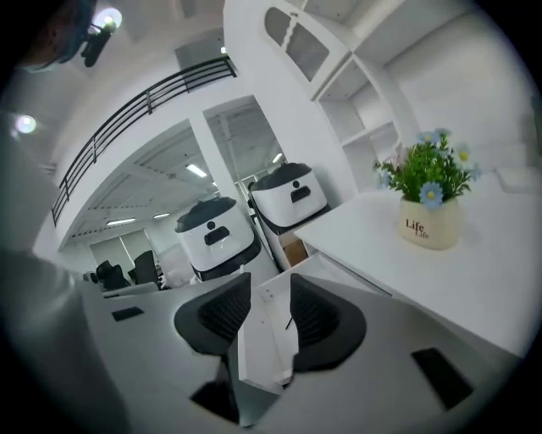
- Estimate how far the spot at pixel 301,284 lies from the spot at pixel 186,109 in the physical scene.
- The distance is about 227 cm.
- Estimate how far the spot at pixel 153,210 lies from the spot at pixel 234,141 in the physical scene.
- The distance is about 333 cm.
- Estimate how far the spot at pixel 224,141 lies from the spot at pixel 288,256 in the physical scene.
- The distance is about 314 cm.
